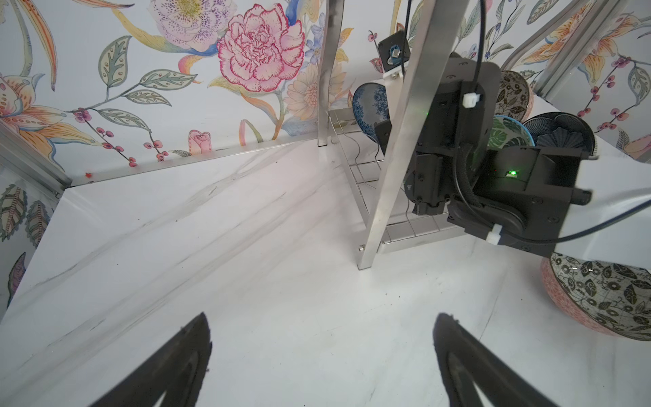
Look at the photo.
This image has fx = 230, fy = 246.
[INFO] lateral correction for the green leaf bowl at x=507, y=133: Right 27.9 centimeters
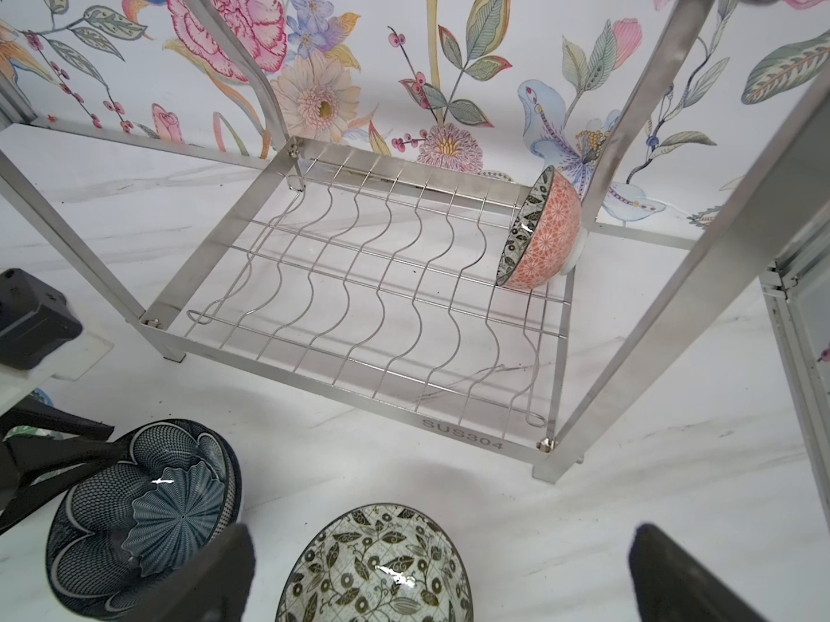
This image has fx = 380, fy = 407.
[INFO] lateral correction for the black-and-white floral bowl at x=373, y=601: Left 4.3 centimeters
